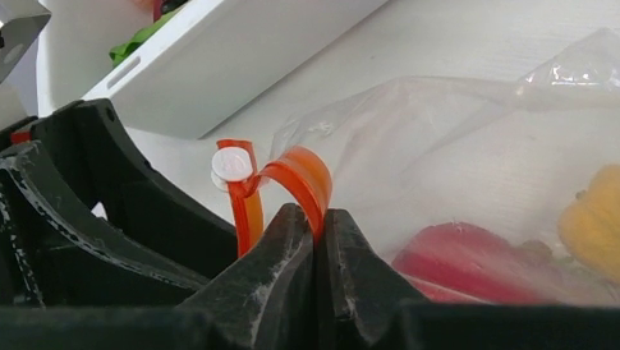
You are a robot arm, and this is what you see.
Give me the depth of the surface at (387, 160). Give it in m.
0.42

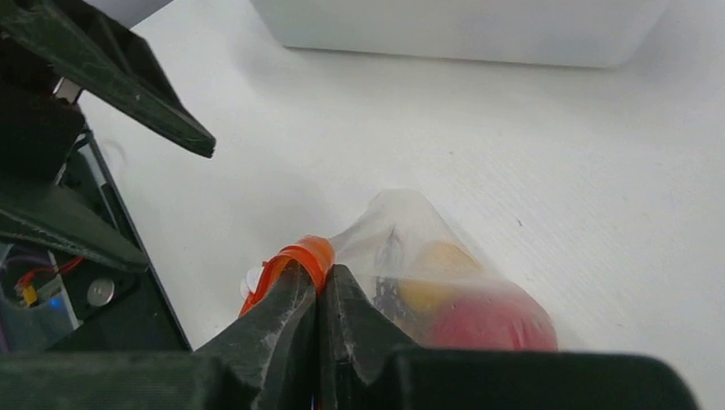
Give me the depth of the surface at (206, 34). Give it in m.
0.59

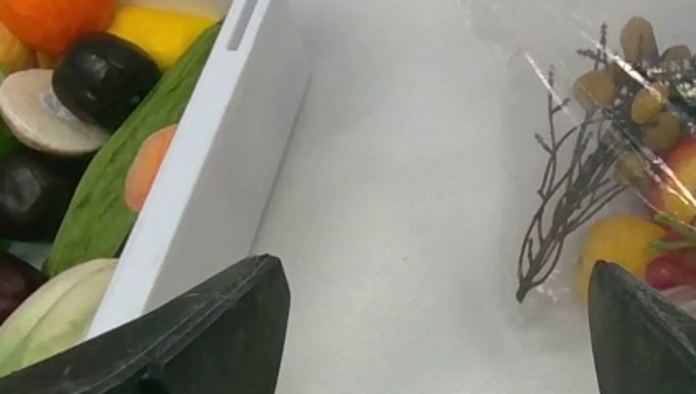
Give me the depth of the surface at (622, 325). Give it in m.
0.11

